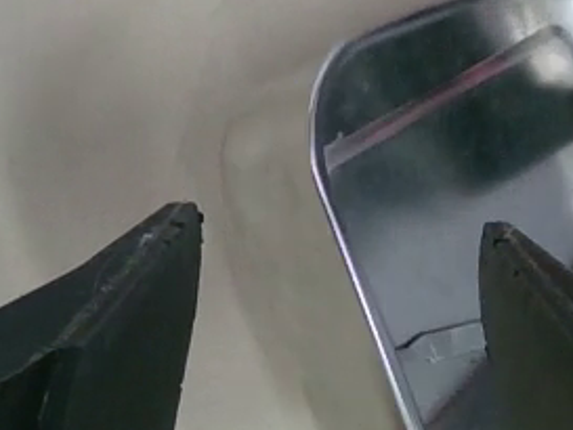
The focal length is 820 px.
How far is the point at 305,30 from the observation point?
33.3cm

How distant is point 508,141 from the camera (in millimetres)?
359

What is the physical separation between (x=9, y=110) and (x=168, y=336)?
18.4cm

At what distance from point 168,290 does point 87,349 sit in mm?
37

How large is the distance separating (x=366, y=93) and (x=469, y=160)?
5.8 cm

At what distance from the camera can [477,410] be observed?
0.330m

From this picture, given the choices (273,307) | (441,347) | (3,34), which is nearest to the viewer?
(3,34)

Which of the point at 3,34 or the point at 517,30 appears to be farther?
the point at 517,30

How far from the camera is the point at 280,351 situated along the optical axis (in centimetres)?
32.2

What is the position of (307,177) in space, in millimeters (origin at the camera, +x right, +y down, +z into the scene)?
(6, -11, 229)

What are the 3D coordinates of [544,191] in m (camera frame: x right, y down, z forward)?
(0.118, -0.011, 0.367)

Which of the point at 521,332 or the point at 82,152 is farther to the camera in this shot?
the point at 82,152

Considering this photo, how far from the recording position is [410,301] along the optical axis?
333mm

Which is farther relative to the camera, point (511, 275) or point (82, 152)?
point (82, 152)

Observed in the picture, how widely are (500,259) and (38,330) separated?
6.9 cm

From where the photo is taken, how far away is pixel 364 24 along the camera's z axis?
34.5 cm

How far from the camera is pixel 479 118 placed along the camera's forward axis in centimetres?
35.2

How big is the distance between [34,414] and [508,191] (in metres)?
0.311

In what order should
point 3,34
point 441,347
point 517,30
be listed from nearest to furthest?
point 3,34 → point 441,347 → point 517,30

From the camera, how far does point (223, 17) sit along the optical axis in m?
0.319

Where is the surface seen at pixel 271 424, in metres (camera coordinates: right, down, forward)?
(-0.005, 0.078, 0.320)

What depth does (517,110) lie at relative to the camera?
1.179 ft
